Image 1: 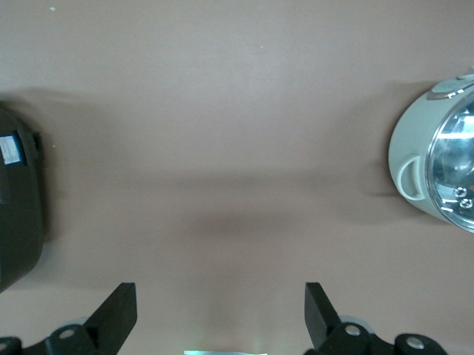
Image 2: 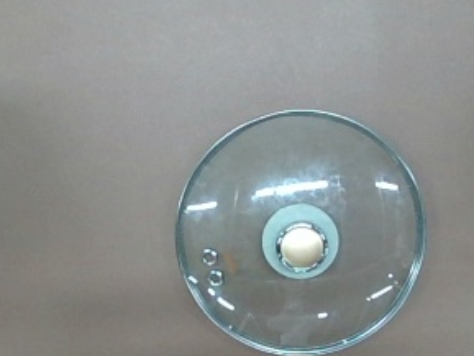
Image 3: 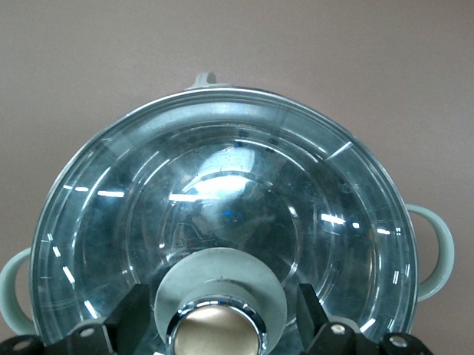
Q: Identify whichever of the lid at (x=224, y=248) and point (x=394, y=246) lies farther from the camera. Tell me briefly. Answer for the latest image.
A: Point (x=394, y=246) is further away.
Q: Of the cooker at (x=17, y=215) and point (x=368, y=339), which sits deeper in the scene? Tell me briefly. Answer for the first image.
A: The cooker at (x=17, y=215) lies farther out.
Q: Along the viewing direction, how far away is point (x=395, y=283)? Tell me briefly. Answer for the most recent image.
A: Around 182 mm.
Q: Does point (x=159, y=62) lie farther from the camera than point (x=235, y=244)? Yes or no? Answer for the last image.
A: yes
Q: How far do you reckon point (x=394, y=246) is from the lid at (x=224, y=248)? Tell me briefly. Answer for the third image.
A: They're about 108 mm apart.
